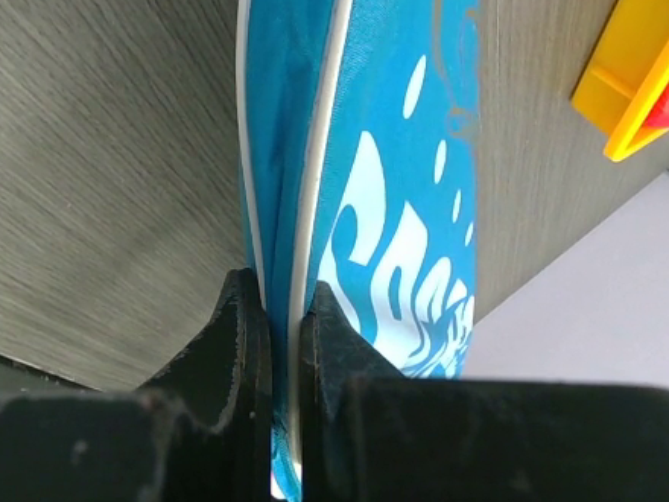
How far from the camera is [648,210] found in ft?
3.047

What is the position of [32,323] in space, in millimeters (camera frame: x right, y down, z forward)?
(-151, 36, 292)

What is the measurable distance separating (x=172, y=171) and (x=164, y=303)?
4.14 inches

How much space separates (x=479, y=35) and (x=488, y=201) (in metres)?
0.230

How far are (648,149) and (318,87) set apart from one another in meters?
0.784

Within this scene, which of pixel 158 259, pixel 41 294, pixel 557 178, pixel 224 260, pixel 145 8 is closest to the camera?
pixel 145 8

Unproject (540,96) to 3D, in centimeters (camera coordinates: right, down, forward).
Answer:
(15.8, -11.9, 46.4)

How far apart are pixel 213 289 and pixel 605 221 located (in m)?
0.745

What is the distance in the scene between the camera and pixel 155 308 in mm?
349

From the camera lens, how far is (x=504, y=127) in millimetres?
463

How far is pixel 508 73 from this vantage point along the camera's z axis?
40.6 centimetres

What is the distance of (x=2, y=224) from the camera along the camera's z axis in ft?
0.773

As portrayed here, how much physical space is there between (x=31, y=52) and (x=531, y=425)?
0.209 metres

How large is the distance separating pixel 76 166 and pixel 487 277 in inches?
22.99

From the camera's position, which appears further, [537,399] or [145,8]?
[145,8]

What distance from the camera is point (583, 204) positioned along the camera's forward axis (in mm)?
767

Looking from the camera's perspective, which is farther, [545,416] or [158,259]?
[158,259]

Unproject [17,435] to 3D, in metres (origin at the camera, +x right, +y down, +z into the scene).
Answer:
(-0.018, 0.011, 0.033)

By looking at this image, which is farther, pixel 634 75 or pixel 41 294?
pixel 634 75

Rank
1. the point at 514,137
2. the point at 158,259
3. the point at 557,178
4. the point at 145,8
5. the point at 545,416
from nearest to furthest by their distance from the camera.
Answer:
1. the point at 545,416
2. the point at 145,8
3. the point at 158,259
4. the point at 514,137
5. the point at 557,178

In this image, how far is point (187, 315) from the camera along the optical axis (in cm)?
37.7

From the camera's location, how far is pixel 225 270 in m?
0.365

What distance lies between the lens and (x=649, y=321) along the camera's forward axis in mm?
869
